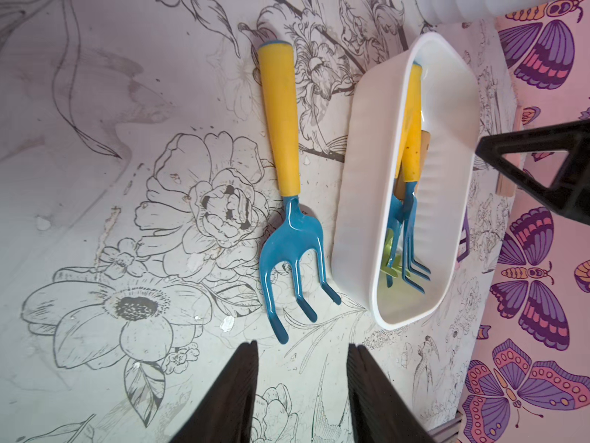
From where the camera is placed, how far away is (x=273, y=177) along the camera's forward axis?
20.7 centimetres

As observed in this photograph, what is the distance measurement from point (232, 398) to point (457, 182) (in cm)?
31.7

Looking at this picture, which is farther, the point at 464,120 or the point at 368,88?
the point at 464,120

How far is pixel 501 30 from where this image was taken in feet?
1.429

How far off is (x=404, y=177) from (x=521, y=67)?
0.477 m

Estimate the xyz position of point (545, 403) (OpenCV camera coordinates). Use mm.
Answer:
(563, 381, 540)

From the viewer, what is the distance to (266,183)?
0.668 ft

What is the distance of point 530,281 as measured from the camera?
60.5 centimetres

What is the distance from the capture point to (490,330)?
0.642 meters

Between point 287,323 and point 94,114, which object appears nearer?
point 94,114

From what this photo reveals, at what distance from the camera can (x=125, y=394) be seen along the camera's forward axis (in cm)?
16.9

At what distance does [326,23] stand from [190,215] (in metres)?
0.190

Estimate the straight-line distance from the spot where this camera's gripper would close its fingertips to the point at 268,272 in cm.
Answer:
11.7

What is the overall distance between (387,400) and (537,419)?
0.801 meters

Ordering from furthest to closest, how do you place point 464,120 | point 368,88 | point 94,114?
point 464,120
point 368,88
point 94,114

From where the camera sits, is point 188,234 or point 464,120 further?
point 464,120

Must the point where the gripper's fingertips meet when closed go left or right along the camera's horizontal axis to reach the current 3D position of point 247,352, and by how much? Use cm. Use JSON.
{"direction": "left", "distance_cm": 2.0}

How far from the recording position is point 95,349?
0.155 m

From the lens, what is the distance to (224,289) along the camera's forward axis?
7.76 inches

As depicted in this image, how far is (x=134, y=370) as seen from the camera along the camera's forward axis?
0.554 feet

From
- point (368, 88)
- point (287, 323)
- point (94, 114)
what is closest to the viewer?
point (94, 114)

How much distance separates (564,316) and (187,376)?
0.793 meters

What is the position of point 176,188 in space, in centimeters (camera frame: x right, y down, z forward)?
(-7.8, -2.0, 16.6)

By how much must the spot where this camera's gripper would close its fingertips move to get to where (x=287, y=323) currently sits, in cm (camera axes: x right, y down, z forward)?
(-1.1, 4.2, 14.5)

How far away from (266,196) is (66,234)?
123 mm

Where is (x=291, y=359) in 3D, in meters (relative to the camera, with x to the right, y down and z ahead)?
(-0.003, 0.129, 0.251)

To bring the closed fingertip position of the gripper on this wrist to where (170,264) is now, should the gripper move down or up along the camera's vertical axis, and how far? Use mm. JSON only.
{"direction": "up", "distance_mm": 22}
